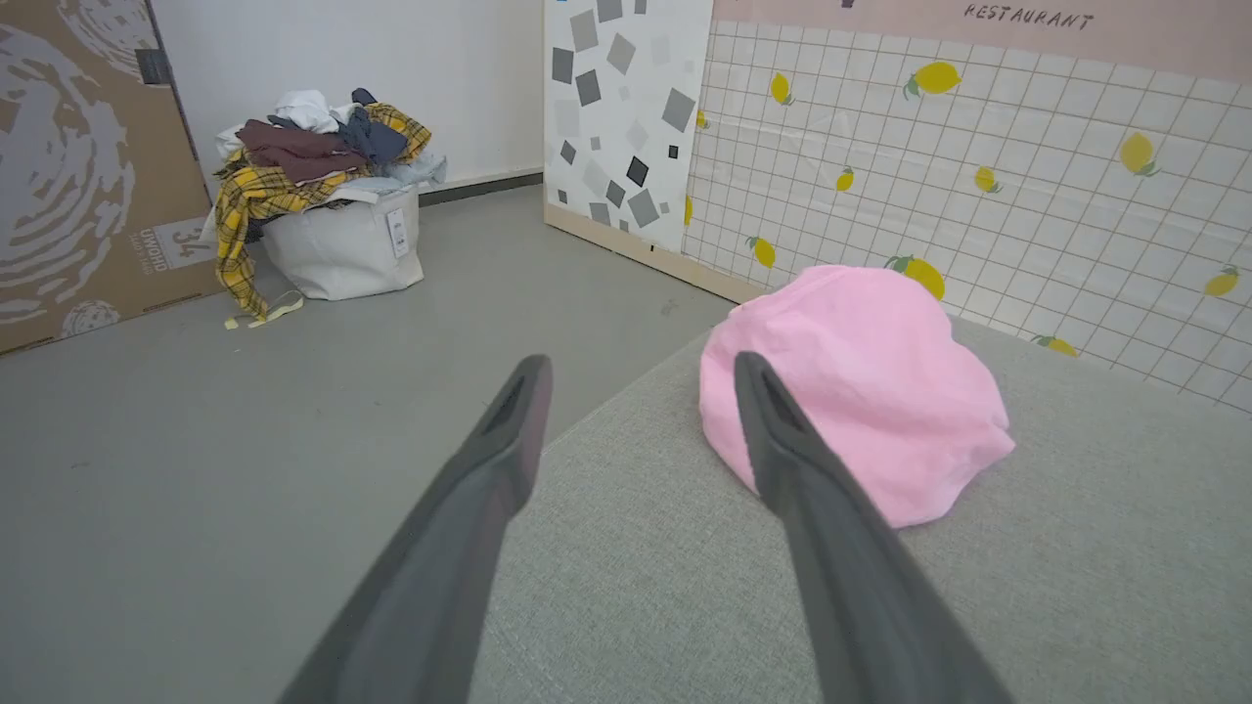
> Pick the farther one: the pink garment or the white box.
the white box
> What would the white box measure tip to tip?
0.337 m
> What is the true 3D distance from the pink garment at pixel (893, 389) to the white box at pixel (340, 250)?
1.171 m
